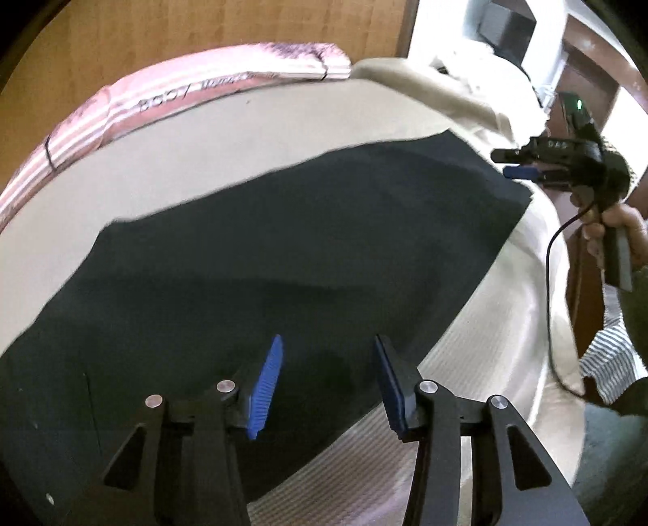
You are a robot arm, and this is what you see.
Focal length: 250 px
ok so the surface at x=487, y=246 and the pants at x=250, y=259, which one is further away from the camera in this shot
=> The surface at x=487, y=246
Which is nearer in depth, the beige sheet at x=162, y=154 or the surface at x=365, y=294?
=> The surface at x=365, y=294
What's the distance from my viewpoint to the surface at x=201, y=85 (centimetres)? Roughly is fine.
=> 30 cm
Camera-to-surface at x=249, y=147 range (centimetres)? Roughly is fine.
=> 26 cm
